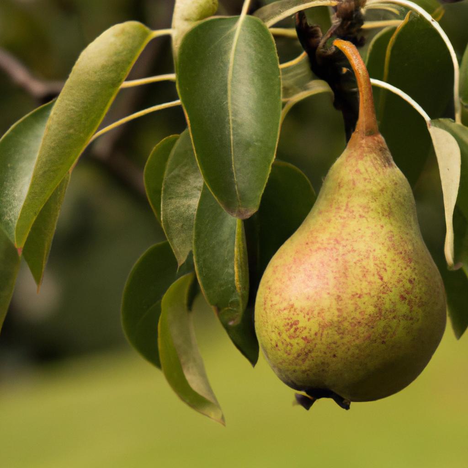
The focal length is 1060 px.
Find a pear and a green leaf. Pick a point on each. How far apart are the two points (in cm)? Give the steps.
Pear: at (353, 278), depth ~ 33.6 cm
Green leaf: at (80, 111), depth ~ 35.5 cm
Offset in the image plane ~ 10.4 cm
Depth offset = 35.5 - 33.6 = 1.9 cm
Distance = sqrt(offset in the image plane**2 + depth offset**2) = sqrt(10.4**2 + 1.9**2) = 10.6 cm
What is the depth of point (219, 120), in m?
0.34
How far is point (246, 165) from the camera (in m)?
0.34
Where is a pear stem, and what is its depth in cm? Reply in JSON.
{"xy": [363, 87], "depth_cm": 36.0}
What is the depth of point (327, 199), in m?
0.37
